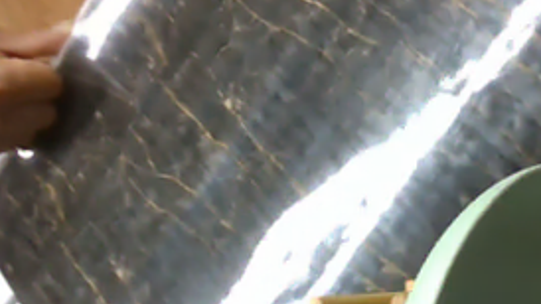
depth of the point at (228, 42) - 57.6 centimetres
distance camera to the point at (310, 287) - 52.1 centimetres
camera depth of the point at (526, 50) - 44.1 centimetres
